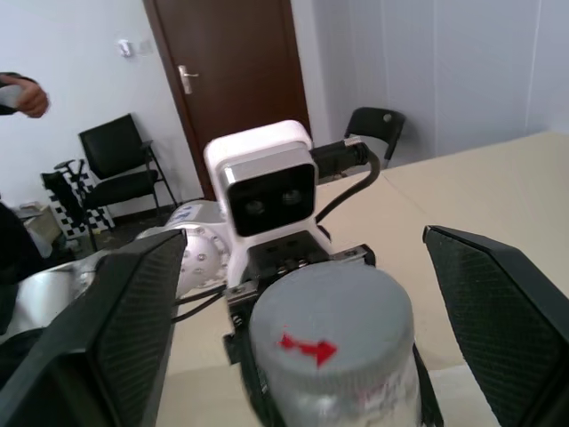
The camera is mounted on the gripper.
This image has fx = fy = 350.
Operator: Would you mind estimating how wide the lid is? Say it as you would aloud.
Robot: two inches
